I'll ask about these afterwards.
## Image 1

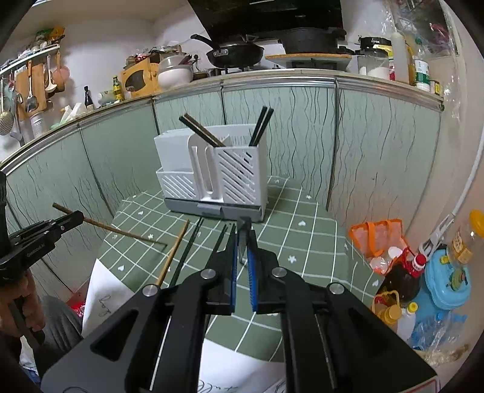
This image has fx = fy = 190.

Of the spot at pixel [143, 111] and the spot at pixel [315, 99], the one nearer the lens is the spot at pixel [315, 99].
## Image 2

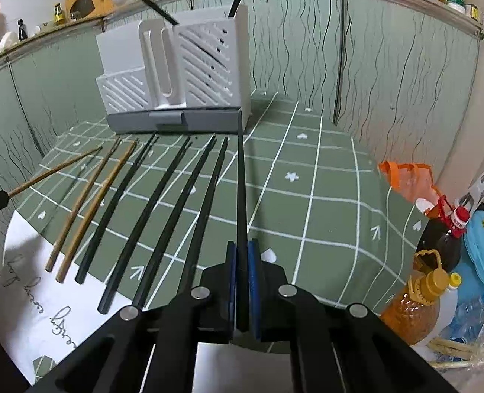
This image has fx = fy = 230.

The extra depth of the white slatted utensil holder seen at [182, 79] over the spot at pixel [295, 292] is 195 mm.
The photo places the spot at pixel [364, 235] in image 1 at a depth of 540 mm.
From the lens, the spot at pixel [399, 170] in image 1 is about 503 mm away.
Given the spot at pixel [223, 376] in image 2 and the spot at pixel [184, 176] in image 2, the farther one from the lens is the spot at pixel [184, 176] in image 2.
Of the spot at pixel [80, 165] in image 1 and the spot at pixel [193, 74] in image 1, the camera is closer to the spot at pixel [80, 165] in image 1.
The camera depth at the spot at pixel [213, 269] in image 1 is 82 mm.
